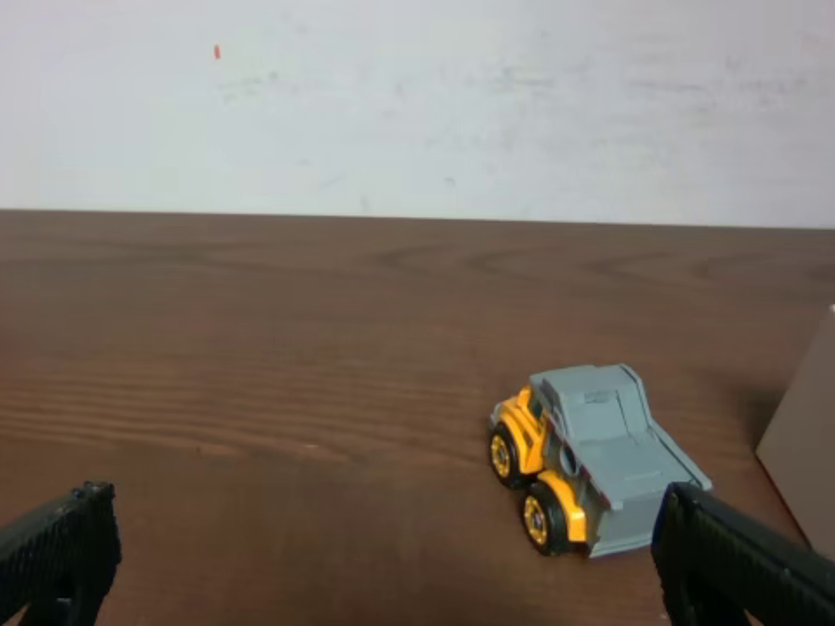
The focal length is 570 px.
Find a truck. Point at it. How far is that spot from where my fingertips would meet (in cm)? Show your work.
Where the fingertips would meet: pixel (373, 513), depth ≈ 9.5 cm
Truck: pixel (592, 459), depth ≈ 24.3 cm
Forward = object depth − fingertip depth = 24.3 − 9.5 = 14.8 cm
Right of the fingertips ≈ 9.3 cm
Down from the fingertips ≈ 2.9 cm
Distance = √(forward² + right² + down²) = √(14.8² + 9.3² + 2.9²) = 17.7 cm
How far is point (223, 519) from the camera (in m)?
0.293
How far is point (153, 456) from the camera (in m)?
0.331
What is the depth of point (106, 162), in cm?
62.0
